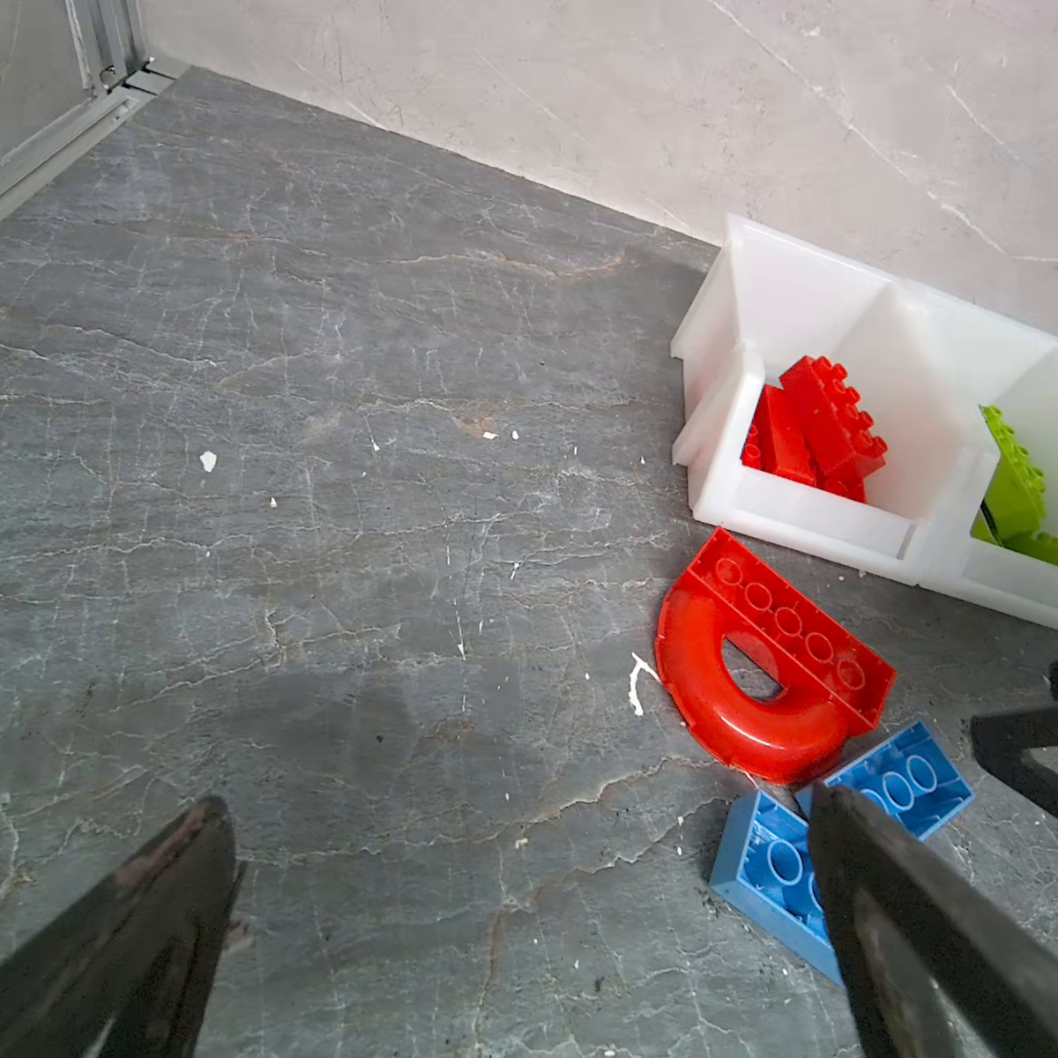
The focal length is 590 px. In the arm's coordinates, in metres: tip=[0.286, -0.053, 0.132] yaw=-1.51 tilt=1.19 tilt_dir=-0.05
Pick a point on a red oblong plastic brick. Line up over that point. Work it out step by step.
Red oblong plastic brick: pixel (734, 600)
Spot straight below the gripper: (427, 942)
Offset right in the picture ~ 0.126 m
Offset up in the picture ~ 0.121 m
Picture right, in the arm's axes = (cos(yaw), sin(yaw)) = (cos(-1.51), sin(-1.51)) = (0.061, -0.998)
Picture up, in the arm's axes = (-sin(yaw), cos(yaw)) = (0.998, 0.061)
Move = offset right * picture right + offset up * picture up = 0.126 * (0.061, -0.998) + 0.121 * (0.998, 0.061) = (0.128, -0.118) m
Target = tip + move = (0.286, -0.053) + (0.128, -0.118) = (0.414, -0.171) m
Length of the move = sqrt(0.128**2 + (-0.118)**2) = 0.174 m
Lined up before moving (within 0.02 m)? 0.174 >= 0.02, so no
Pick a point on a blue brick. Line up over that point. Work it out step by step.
Blue brick: pixel (905, 773)
Spot straight below the gripper: (427, 942)
Offset right in the picture ~ 0.181 m
Offset up in the picture ~ 0.052 m
Picture right, in the arm's axes = (cos(yaw), sin(yaw)) = (cos(-1.51), sin(-1.51)) = (0.061, -0.998)
Picture up, in the arm's axes = (-sin(yaw), cos(yaw)) = (0.998, 0.061)
Move = offset right * picture right + offset up * picture up = 0.181 * (0.061, -0.998) + 0.052 * (0.998, 0.061) = (0.063, -0.177) m
Target = tip + move = (0.286, -0.053) + (0.063, -0.177) = (0.349, -0.230) m
Length of the move = sqrt(0.063**2 + (-0.177)**2) = 0.188 m
Lined up before moving (within 0.02 m)? 0.188 >= 0.02, so no
